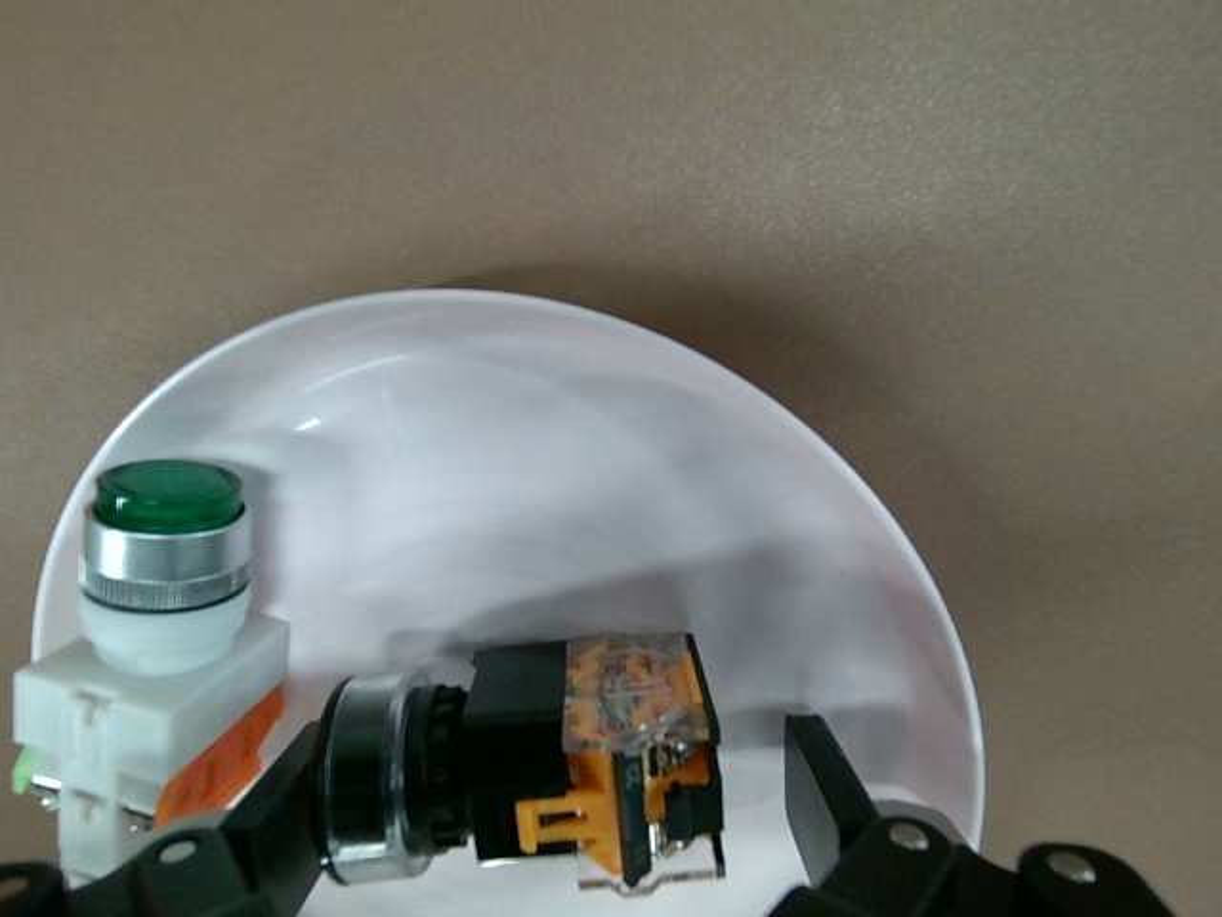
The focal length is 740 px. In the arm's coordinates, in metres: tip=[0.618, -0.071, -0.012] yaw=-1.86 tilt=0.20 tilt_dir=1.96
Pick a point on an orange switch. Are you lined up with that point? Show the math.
Orange switch: at (556, 753)
Spot straight below the gripper: (566, 730)
Gap right in the image: about 0.007 m
Gap up in the image: about 0.022 m (as if seen from straight overhead; perspective puts the point's pixel below the landing spot)
Image right, in the arm's axes = (cos(yaw), sin(yaw)) = (cos(-1.86), sin(-1.86)) = (-0.285, -0.958)
Image up, in the arm's axes = (-sin(yaw), cos(yaw)) = (0.958, -0.285)
Move = gap right * image right + gap up * image up = 0.007 * (-0.285, -0.958) + 0.022 * (0.958, -0.285) = (0.019, -0.013) m
Goal = tip + move = (0.618, -0.071) + (0.019, -0.013) = (0.637, -0.084) m
Distance to move = sqrt(0.019^2 + (-0.013)^2) = 0.023 m
Lined up (within 0.02 m)? 0.023 >= 0.02, so no
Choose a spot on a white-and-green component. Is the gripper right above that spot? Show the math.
White-and-green component: at (163, 631)
Spot straight below the gripper: (566, 730)
Gap right in the image: about -0.065 m
Gap up in the image: about 0.037 m
Image right, in the arm's axes = (cos(yaw), sin(yaw)) = (cos(-1.86), sin(-1.86)) = (-0.285, -0.958)
Image up, in the arm's axes = (-sin(yaw), cos(yaw)) = (0.958, -0.285)
Move = gap right * image right + gap up * image up = -0.065 * (-0.285, -0.958) + 0.037 * (0.958, -0.285) = (0.054, 0.052) m
Goal = tip + move = (0.618, -0.071) + (0.054, 0.052) = (0.672, -0.019) m
Distance to move = sqrt(0.054^2 + 0.052^2) = 0.075 m
Lined up (within 0.02 m)? 0.075 >= 0.02, so no
